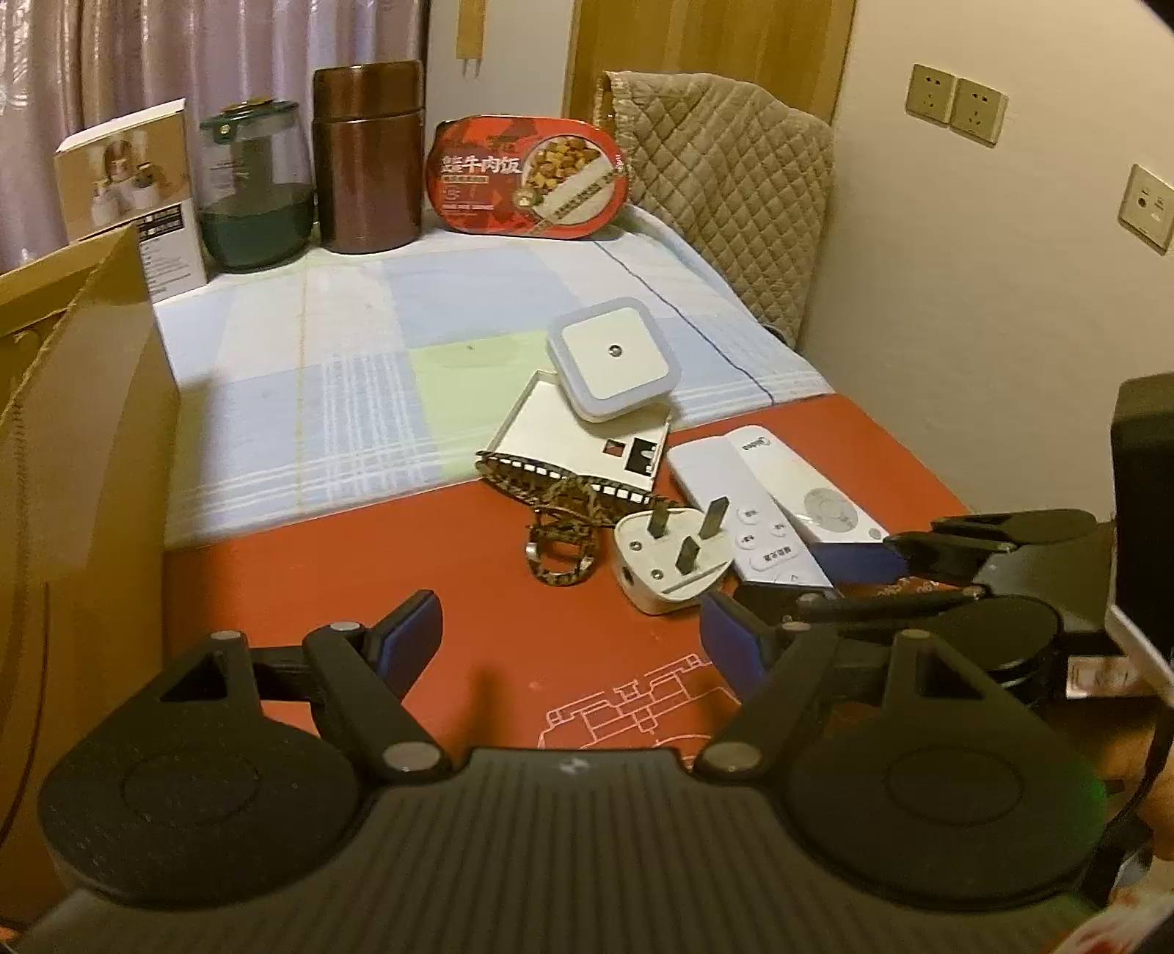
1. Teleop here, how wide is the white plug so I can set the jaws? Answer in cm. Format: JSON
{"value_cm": 5.3}
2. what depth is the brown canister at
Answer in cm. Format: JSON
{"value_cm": 39.9}
